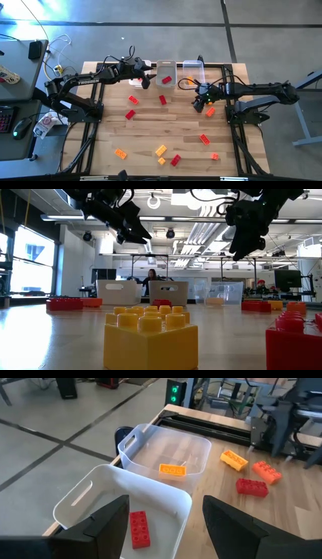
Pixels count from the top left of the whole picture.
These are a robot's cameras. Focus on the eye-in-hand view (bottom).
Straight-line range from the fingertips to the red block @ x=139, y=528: 210 mm.
